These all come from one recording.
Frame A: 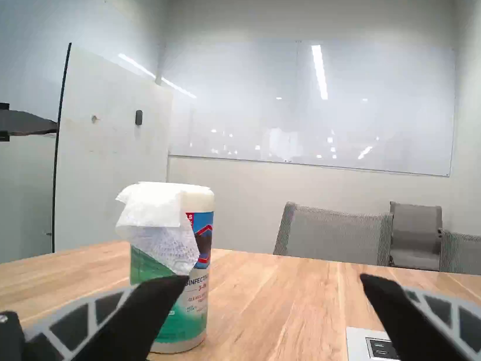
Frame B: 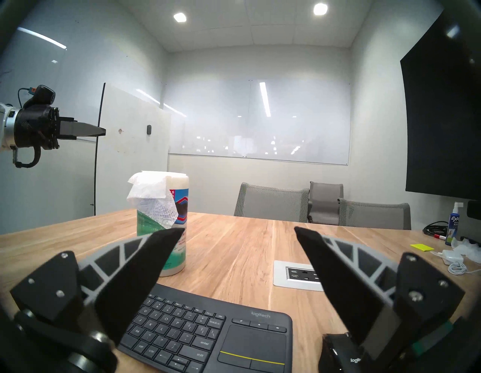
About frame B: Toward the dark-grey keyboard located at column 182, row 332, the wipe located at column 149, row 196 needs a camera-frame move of 4 in right, 7 in down and 5 in back.
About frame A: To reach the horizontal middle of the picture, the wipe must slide right.
